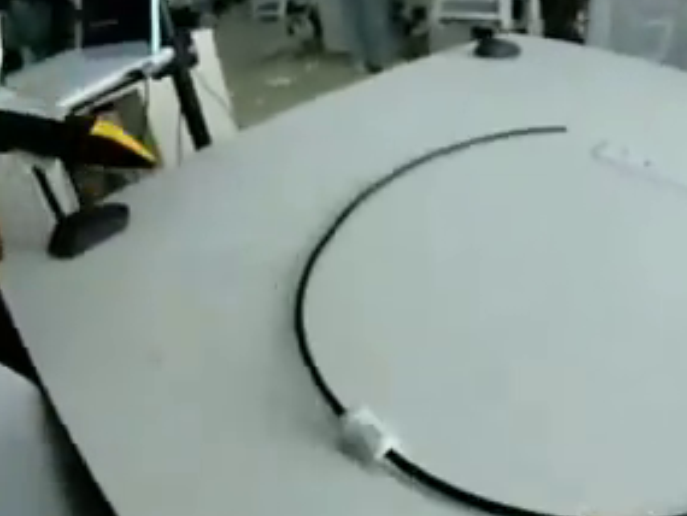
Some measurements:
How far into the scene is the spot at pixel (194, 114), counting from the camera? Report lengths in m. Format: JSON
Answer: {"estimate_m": 0.806}
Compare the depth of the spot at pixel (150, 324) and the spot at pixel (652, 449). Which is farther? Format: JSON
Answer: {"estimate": "spot at pixel (150, 324)"}
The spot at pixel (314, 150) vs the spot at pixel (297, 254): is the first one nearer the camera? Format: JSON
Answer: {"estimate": false}
